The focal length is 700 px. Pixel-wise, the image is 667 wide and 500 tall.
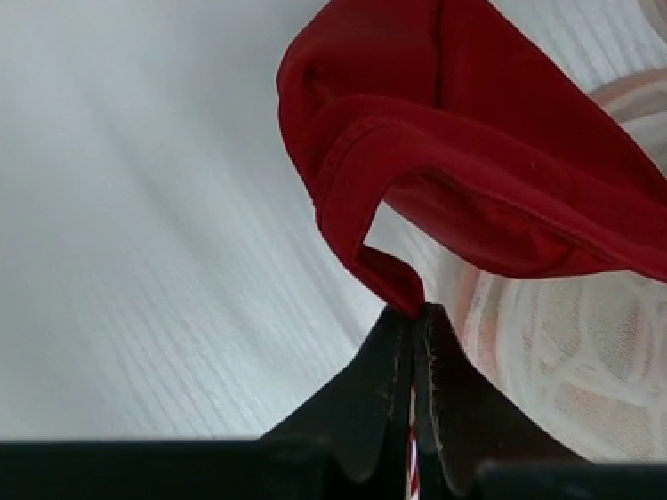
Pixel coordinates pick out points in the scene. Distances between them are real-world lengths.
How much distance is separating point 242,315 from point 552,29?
0.15 m

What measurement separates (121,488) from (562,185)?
177 mm

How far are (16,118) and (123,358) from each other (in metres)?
0.09

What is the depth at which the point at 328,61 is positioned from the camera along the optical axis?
196mm

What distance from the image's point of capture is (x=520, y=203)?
0.589 ft

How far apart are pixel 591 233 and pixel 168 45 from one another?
154mm

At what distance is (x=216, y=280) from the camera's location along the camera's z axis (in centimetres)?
25.7

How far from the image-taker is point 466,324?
0.25 m

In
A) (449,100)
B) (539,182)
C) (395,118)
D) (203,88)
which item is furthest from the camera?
(203,88)

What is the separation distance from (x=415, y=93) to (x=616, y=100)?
0.258ft

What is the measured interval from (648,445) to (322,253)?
14.6cm

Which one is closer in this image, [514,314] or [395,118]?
[395,118]

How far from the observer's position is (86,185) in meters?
0.25

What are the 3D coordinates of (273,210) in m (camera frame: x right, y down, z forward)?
(-0.021, -0.014, 0.253)

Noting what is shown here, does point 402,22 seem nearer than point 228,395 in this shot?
Yes

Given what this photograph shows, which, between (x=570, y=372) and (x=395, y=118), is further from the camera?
(x=570, y=372)

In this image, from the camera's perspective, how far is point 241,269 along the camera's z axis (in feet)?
0.84

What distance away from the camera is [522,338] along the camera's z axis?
24.0cm

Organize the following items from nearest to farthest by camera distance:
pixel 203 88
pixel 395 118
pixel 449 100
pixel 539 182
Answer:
pixel 395 118
pixel 539 182
pixel 449 100
pixel 203 88

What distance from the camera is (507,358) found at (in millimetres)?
239

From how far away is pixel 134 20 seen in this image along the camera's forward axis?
0.24 metres

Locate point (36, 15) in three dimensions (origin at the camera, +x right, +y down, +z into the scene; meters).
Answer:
(-0.098, -0.078, 0.240)

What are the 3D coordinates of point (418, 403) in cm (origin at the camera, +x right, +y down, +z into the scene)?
(1.2, 2.1, 9.4)
